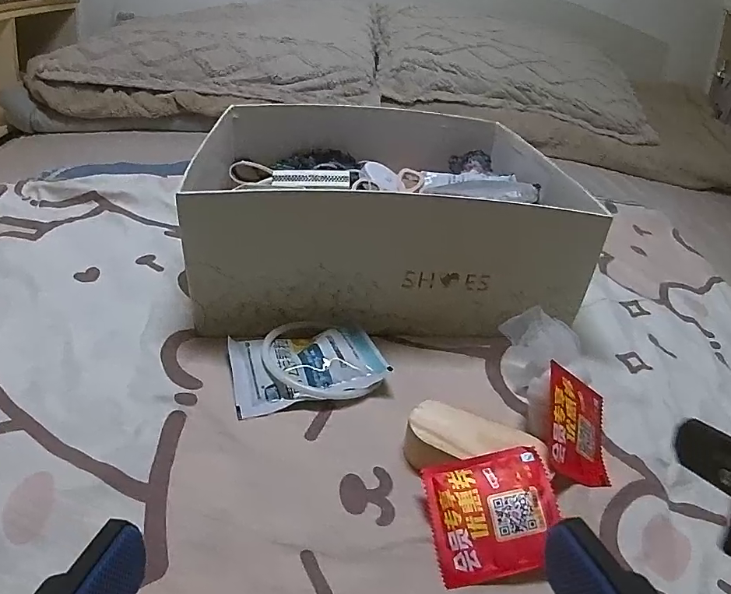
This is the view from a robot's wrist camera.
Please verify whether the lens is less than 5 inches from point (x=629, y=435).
No.

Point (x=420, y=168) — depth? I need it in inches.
22 inches.

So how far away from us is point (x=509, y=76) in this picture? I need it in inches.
37 inches.

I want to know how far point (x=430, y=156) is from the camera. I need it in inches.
21 inches.

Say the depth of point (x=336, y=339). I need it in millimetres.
321 millimetres.

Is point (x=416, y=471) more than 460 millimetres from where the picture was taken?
No.

